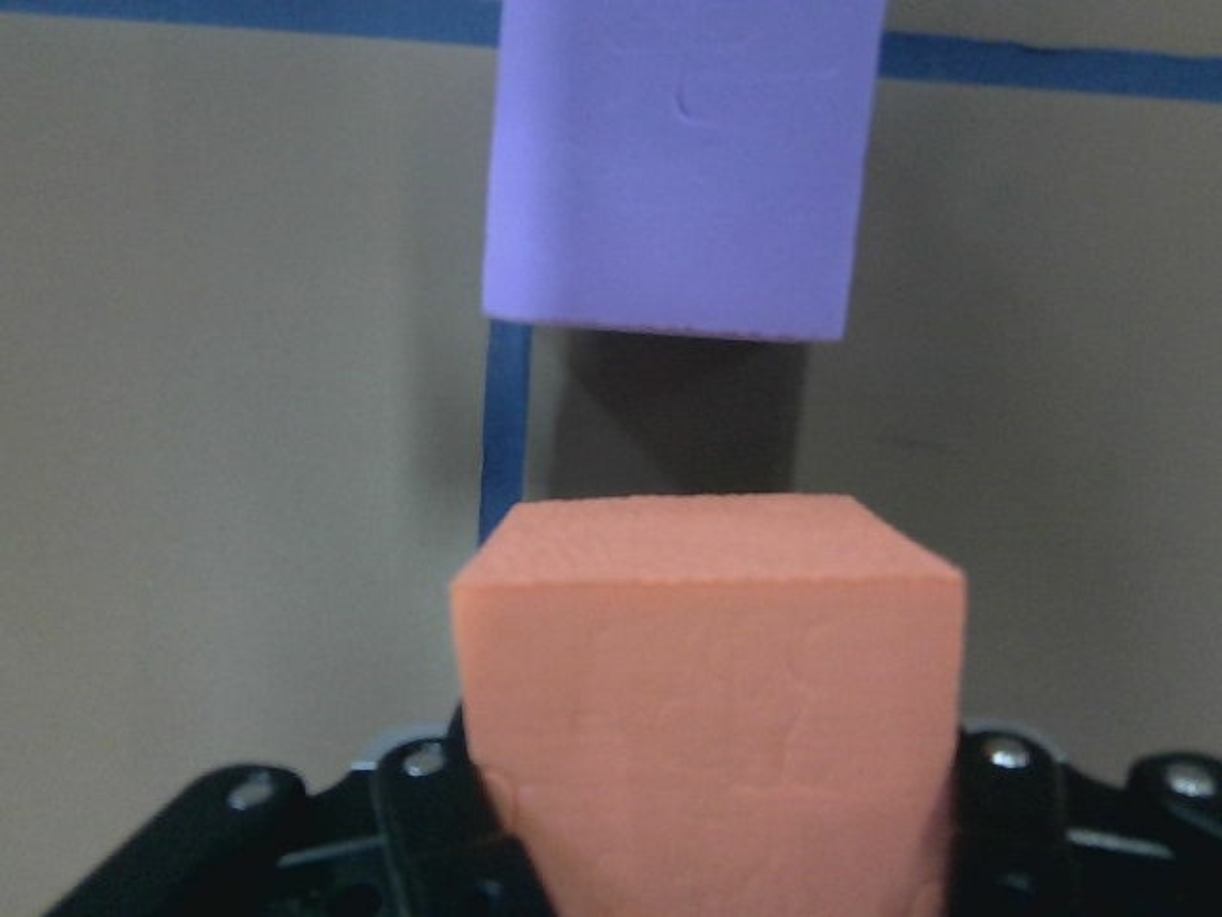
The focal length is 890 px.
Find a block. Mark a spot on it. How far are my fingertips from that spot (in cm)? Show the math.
Where the fingertips would meet: at (690, 672), depth ~ 15.9 cm
Block: at (711, 682), depth ~ 10.2 cm
Ahead = object depth - fingertip depth = 10.2 - 15.9 = -5.7 cm
Right of the fingertips ~ -0.2 cm
Down from the fingertips ~ -1.3 cm
Straight-line distance = sqrt(ahead**2 + right**2 + down**2) = sqrt((-5.7)**2 + (-0.2)**2 + (-1.3)**2) = 5.8 cm
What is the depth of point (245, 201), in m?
0.205
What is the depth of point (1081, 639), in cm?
21.8
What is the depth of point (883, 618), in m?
0.101
